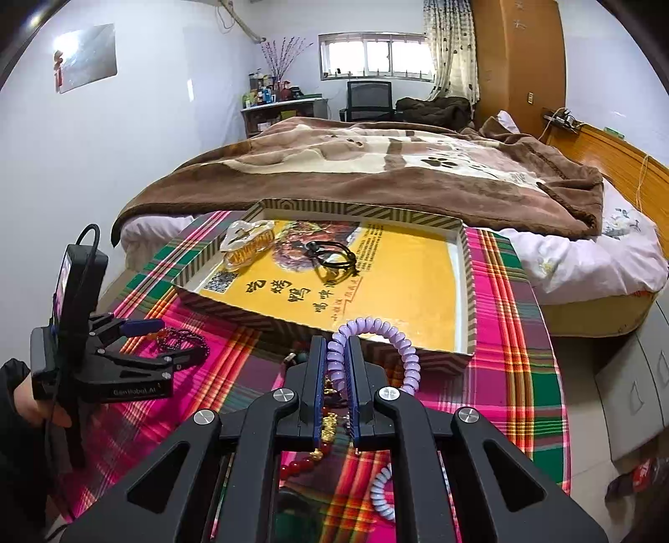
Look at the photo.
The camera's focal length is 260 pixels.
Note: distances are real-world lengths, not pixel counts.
Query: Can you estimate how far the spot at pixel (252, 364) is from the spot at pixel (248, 143)? No need to be exact. Tell me briefly.
Result: Approximately 0.94 meters.
Query: Nearer to camera: the spot at pixel (250, 167), or the spot at pixel (248, 143)? Tell me briefly.
Result: It's the spot at pixel (250, 167).
Query: Next, the distance between the spot at pixel (178, 128) and the spot at pixel (357, 68). No need to be exact. Tell me briefly.
Result: About 1.81 meters.
Query: Depth to the spot at pixel (432, 156), please. No need to be exact. Tell me briefly.
Result: 0.90 meters or so.
Query: As seen in the photo, which lies farther from the camera: the spot at pixel (357, 68) or the spot at pixel (252, 364)? Tell me briefly.
Result: The spot at pixel (357, 68) sits farther back.
Query: So how far away from us is the spot at pixel (178, 128) in this picture? No need to be exact. Tell me briefly.
Result: It's roughly 1.32 meters from the lens.
Query: Where along the depth axis is the spot at pixel (347, 126), counting from the camera? No need to be exact. Tell me briefly.
Result: 1.55 meters from the camera.
